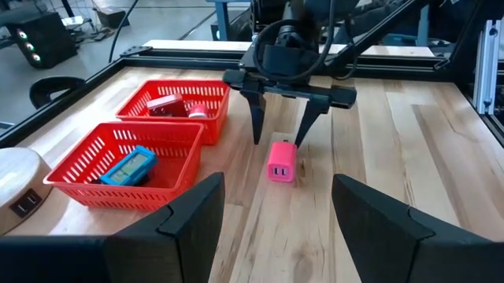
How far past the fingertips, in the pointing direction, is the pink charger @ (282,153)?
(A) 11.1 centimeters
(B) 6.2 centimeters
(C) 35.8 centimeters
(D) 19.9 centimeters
(D) 19.9 centimeters
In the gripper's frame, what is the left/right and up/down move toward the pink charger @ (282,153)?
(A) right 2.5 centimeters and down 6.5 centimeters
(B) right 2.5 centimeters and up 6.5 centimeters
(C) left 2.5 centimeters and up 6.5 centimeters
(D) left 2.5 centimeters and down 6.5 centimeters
(A) right 2.5 centimeters and down 6.5 centimeters
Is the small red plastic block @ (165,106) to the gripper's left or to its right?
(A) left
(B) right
(A) left
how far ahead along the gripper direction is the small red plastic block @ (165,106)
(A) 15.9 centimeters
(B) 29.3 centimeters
(B) 29.3 centimeters
